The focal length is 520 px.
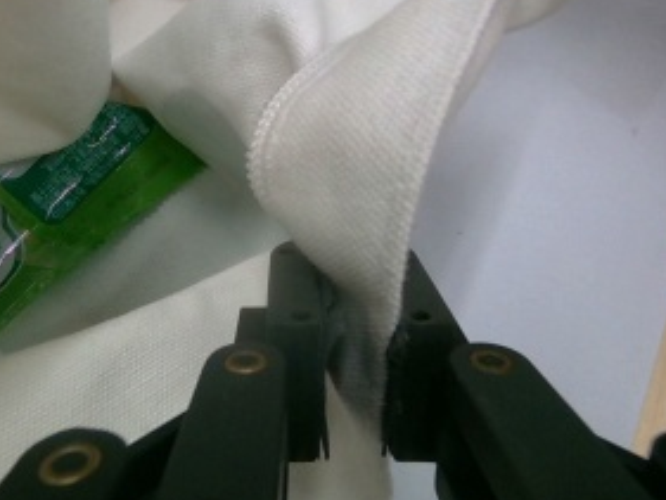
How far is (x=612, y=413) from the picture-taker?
7.22 inches

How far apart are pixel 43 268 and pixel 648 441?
204 millimetres

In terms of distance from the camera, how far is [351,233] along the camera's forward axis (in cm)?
8.4

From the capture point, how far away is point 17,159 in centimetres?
14.9

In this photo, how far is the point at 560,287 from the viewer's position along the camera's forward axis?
0.202 metres

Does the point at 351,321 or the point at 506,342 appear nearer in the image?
the point at 351,321

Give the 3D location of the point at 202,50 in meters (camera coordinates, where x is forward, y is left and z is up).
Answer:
(0.118, 0.031, 0.047)

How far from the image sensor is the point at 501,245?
0.672ft

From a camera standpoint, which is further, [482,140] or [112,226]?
[482,140]

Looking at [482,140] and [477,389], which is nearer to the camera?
[477,389]

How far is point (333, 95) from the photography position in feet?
0.273

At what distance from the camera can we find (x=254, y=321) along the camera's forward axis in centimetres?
8.5

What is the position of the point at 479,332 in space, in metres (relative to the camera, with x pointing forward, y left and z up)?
(0.185, -0.051, -0.029)

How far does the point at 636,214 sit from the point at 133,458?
0.231 m

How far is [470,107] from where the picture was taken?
23.6 cm

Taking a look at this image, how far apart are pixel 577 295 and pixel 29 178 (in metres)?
0.196

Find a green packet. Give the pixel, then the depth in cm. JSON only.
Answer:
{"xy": [10, 223], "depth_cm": 14.5}

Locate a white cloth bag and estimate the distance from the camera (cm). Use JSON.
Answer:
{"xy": [356, 143], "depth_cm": 8.0}

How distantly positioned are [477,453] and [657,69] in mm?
287

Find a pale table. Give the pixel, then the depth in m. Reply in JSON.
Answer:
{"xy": [581, 202], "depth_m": 0.225}
